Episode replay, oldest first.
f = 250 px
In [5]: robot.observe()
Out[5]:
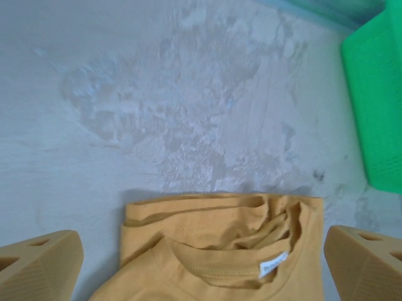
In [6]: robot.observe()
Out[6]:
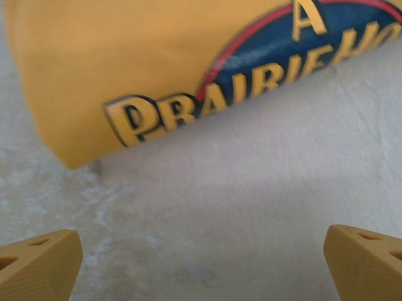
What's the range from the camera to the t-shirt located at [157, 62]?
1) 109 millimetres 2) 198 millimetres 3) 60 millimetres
1
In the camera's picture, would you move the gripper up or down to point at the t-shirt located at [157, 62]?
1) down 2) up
2
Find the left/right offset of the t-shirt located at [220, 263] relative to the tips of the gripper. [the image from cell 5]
19 millimetres right
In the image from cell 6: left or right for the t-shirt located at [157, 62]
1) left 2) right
1
